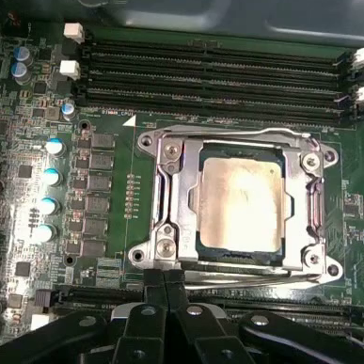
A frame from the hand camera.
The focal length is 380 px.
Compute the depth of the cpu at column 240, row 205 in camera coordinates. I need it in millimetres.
175
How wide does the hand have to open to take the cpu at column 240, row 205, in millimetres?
40
